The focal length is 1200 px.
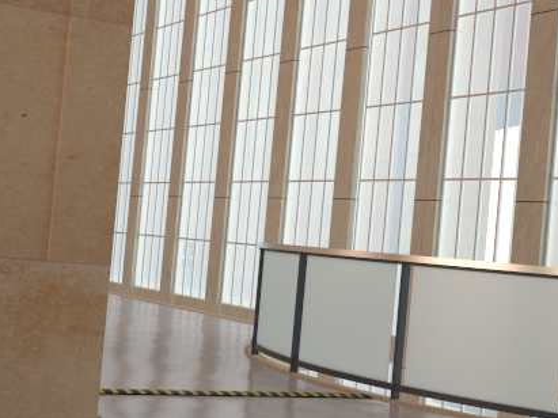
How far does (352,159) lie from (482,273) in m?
14.0

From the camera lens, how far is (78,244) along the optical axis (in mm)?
10200

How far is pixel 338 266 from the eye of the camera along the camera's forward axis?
15595mm

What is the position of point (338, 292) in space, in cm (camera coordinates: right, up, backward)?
(78, -108, -1554)

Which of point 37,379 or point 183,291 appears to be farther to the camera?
point 183,291

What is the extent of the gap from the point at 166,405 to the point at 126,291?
2686 cm

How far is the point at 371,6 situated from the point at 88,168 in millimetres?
18208

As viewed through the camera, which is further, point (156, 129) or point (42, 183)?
point (156, 129)

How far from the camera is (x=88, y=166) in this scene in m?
10.2

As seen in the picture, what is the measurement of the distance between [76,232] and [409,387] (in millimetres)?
5490

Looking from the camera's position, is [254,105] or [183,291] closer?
[254,105]

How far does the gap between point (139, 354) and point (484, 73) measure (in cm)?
990

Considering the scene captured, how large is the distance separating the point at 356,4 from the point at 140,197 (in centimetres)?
1344

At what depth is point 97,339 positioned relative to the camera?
10.3 metres

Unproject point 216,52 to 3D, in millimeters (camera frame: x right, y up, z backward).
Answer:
(-1800, 4544, -34972)

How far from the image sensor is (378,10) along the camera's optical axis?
27.3 meters

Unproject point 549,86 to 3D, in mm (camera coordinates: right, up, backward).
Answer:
(4894, 2224, -21607)

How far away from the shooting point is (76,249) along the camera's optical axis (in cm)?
1019

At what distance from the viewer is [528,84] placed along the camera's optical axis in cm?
2211

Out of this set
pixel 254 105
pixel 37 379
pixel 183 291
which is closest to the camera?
pixel 37 379

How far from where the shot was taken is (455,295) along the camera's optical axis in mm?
13798

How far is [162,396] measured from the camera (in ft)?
42.9

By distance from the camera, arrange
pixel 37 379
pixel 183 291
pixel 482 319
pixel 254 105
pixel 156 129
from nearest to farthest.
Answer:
pixel 37 379
pixel 482 319
pixel 254 105
pixel 183 291
pixel 156 129
